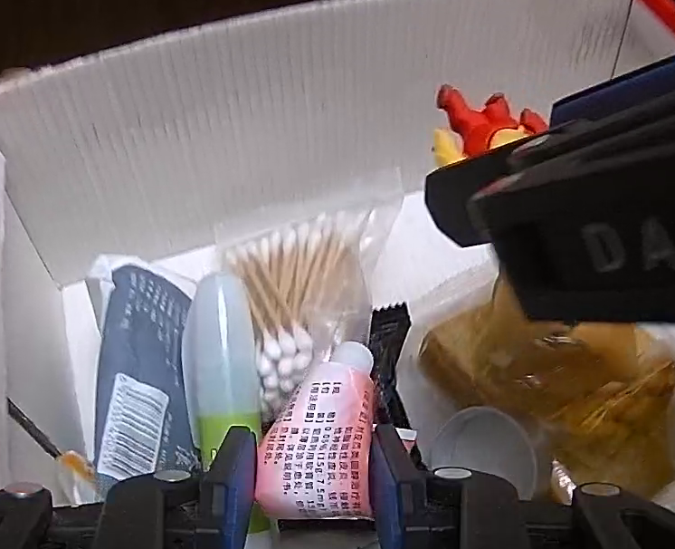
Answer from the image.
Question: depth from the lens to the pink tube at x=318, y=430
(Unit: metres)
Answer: 0.148 m

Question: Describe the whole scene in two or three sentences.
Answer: A black gripper is reaching into a white cardboard box and has a pink tube with printed Chinese text between its fingers. Around it are a dark blue and white packet, a pale bottle with a green lower part, a clear bag of cotton swabs and a black wrapper. On the right are brownish items in clear plastic, with a red and yellow figure partly hidden behind a dark piece of equipment.

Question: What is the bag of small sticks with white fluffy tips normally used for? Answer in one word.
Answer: Cleaning

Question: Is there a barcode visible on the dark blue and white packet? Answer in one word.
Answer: Yes

